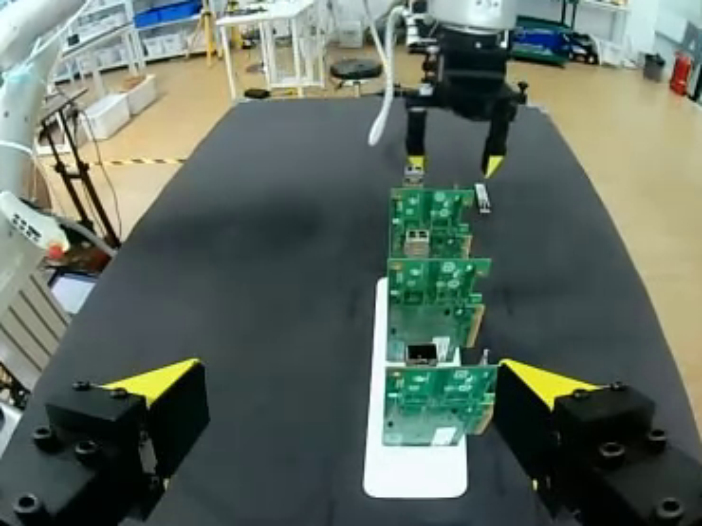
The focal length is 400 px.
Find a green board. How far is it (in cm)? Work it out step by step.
Location: (431, 228)
Edges: (391, 223), (465, 223)
Apparent span = 465 - 391 = 74 px
Physical span ≈ 6.0 cm
Depth = focal length · physical span / apparent span = 400 · 6.0 / 74 = 32.4 cm
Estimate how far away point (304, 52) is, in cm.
270.4
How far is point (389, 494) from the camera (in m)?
0.251
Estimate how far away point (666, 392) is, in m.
0.285
